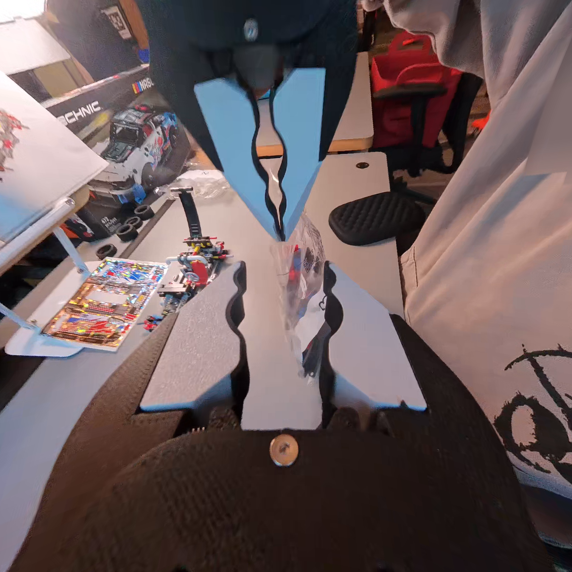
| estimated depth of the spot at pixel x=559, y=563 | 0.287 metres |
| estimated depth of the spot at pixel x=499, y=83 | 0.257 metres |
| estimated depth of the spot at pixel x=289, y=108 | 0.119 metres |
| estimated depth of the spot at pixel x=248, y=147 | 0.131 metres |
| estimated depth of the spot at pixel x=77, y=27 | 0.537 metres |
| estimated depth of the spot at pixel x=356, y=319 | 0.091 metres |
